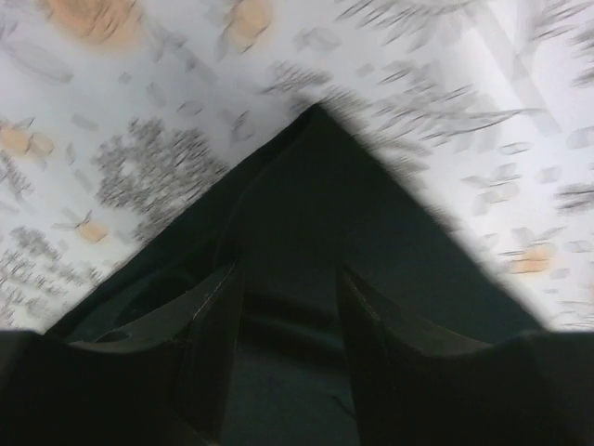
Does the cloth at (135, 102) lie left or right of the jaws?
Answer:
Left, as far as I can tell.
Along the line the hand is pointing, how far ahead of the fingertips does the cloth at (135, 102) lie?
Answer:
About 3.3 centimeters along the axis.
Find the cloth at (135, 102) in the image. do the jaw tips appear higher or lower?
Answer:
In the image, the jaw tips appear lower than the cloth at (135, 102).
